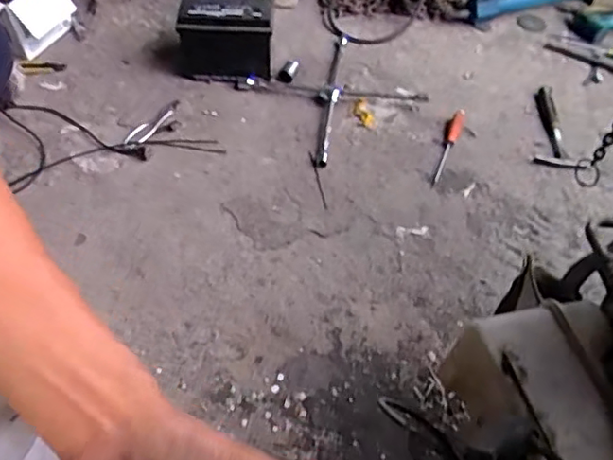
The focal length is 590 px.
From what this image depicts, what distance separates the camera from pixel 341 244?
1.370m

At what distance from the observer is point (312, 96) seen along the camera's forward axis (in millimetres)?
1725

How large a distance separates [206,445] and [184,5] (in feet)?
5.270

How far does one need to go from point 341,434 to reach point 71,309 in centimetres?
87.5

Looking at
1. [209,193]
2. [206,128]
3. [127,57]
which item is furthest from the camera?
[127,57]

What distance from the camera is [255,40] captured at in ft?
5.425

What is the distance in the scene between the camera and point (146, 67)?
1.836 metres

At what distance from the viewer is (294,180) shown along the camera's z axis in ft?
4.955

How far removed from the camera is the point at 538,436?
419 mm

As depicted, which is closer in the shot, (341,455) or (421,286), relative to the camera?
(341,455)

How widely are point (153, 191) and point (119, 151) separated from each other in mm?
164

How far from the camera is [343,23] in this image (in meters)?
2.050

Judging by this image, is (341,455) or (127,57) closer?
(341,455)

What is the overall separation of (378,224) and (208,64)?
0.783m

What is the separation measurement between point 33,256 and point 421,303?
3.490 feet

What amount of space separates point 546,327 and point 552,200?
3.385ft

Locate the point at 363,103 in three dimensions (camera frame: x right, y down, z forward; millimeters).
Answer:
(163, -360, 1688)

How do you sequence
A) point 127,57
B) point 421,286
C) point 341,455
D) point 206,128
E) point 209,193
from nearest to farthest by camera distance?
point 341,455, point 421,286, point 209,193, point 206,128, point 127,57

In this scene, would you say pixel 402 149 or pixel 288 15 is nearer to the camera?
pixel 402 149

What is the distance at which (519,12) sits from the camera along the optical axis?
1.863 m

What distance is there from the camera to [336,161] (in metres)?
1.567

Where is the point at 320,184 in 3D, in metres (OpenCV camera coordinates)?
(0.035, -0.117, 1.513)

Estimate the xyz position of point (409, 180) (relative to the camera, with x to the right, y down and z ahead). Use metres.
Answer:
(0.259, -0.125, 1.498)
